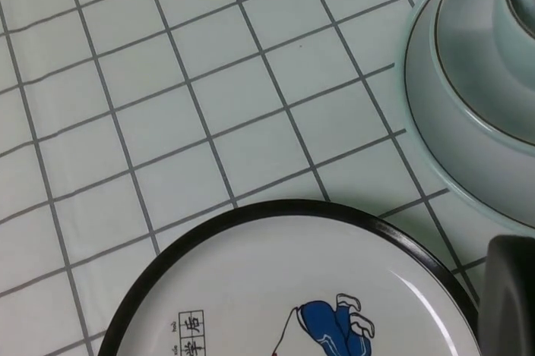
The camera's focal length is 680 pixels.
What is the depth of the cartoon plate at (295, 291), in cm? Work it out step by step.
True span ~ 15.9 cm
Edges: (131, 288), (461, 288)
Span in pixels = 461 - 131 = 330 px
Depth = focal length * true span / span in pixels = 680 * 15.9 / 330 = 32.8 cm
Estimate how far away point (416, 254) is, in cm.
33.4
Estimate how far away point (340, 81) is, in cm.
39.9
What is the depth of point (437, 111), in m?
0.369
